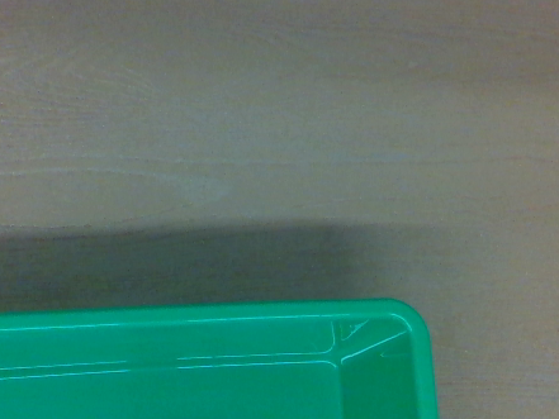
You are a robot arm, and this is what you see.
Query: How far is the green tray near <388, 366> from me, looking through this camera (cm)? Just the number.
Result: 48.2
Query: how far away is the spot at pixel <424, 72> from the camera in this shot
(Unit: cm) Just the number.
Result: 63.1
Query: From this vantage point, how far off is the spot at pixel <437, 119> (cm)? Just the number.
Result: 62.4
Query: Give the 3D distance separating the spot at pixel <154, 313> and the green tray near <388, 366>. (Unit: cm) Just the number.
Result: 15.2
